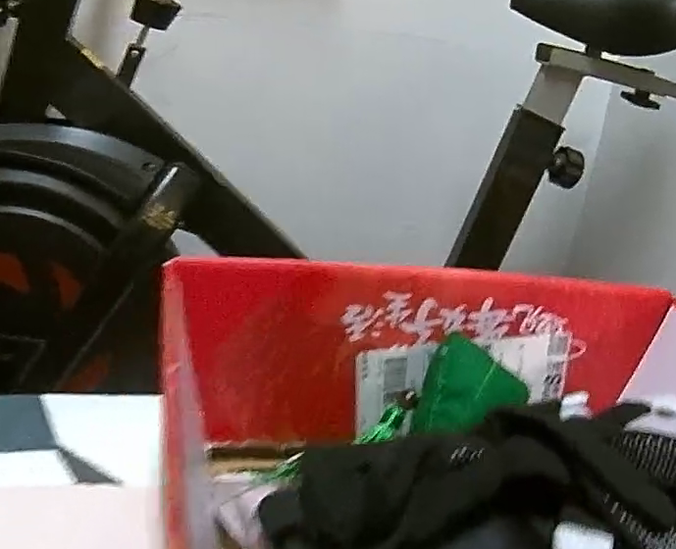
Say the depth of the spot at pixel (472, 318). Use centimeters. Roughly is fine.
Answer: The spot at pixel (472, 318) lies at roughly 40 centimetres from the camera.
distance from camera to the spot at pixel (25, 363) in centimeters? Roughly is fine.
Answer: The spot at pixel (25, 363) sits 87 centimetres from the camera.
Out of the spot at pixel (524, 79) and the spot at pixel (18, 237), which is closer in?
Answer: Comparing how far the spot at pixel (524, 79) and the spot at pixel (18, 237) are from the camera, the nearer is the spot at pixel (18, 237).
Nearer to camera: the spot at pixel (65, 28), or the spot at pixel (347, 13)?
Answer: Checking the spot at pixel (65, 28) against the spot at pixel (347, 13), the one with less depth is the spot at pixel (65, 28).
At what distance from the camera does the spot at pixel (359, 47) appear in centimeters? Roughly is fine.
Answer: The camera is separated from the spot at pixel (359, 47) by 107 centimetres.
